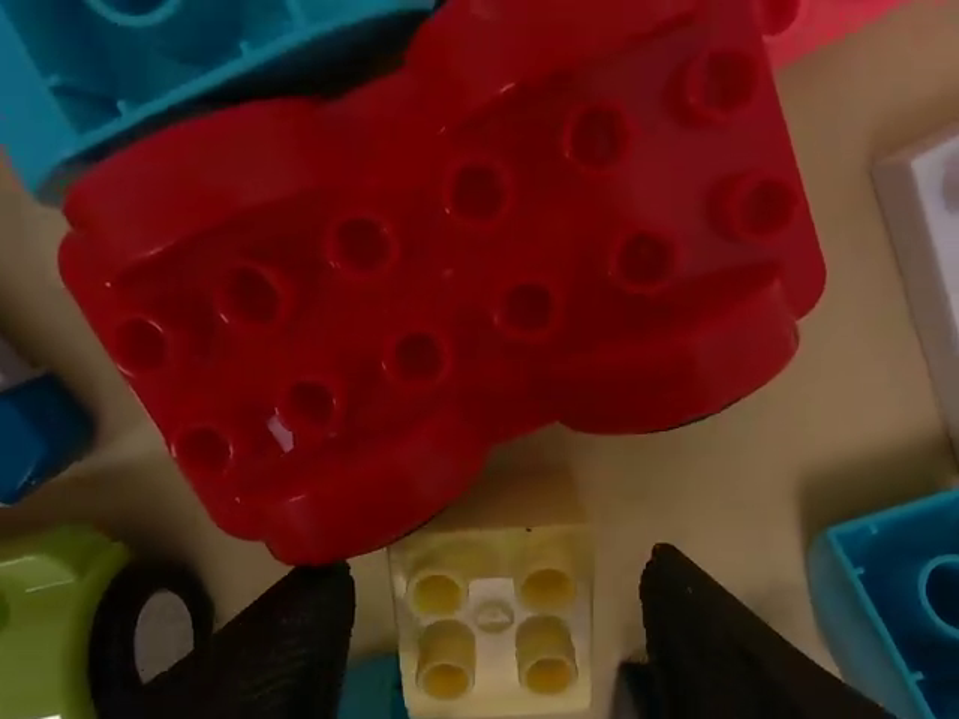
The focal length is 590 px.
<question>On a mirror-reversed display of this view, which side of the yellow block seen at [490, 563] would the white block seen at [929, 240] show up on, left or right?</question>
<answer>left</answer>
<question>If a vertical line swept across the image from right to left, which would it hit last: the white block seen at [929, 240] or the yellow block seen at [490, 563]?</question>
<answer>the yellow block</answer>
